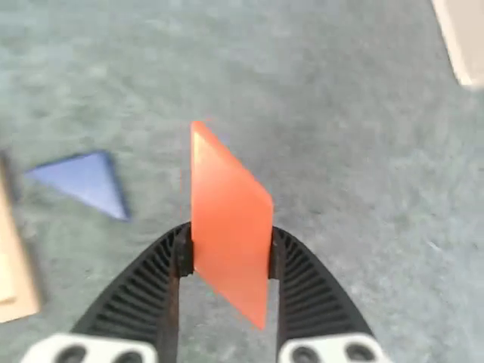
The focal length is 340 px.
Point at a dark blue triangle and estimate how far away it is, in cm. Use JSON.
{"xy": [85, 180], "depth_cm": 21.0}
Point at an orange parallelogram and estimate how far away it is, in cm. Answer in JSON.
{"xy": [230, 222], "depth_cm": 12.3}
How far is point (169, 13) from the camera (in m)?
0.223
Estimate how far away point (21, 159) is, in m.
0.211
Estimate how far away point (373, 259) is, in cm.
26.1
